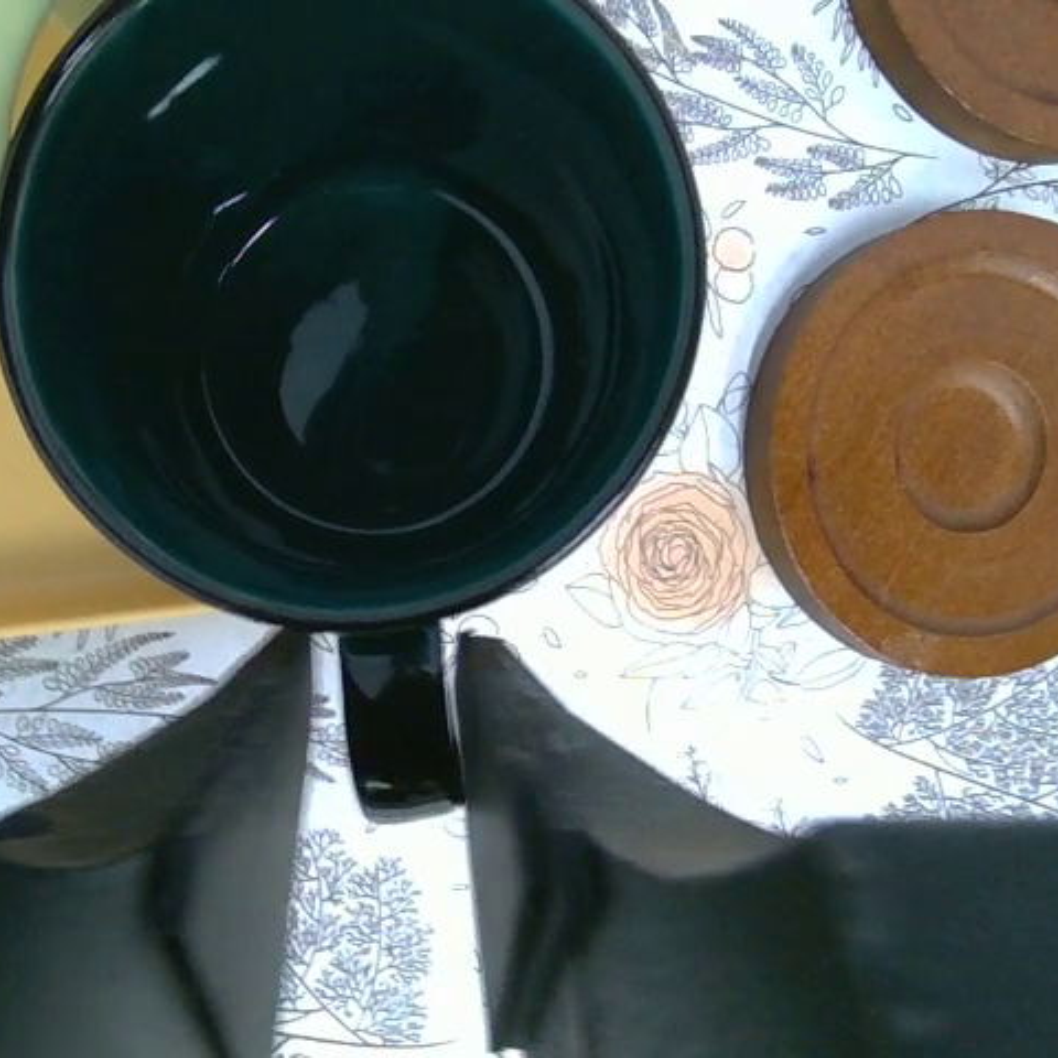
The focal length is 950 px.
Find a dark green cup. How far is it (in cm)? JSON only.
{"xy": [344, 232], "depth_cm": 14.6}
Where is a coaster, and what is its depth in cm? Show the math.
Location: (968, 417)
Endpoints: (964, 212), (964, 675)
Apparent size = 675 - 212 = 463 px
Real size: about 10.8 cm
Distance from the camera = focal length * real size / apparent size = 950 * 10.8 / 463 = 22.2 cm
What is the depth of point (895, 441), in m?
0.221
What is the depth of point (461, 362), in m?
0.149
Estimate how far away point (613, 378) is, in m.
0.128
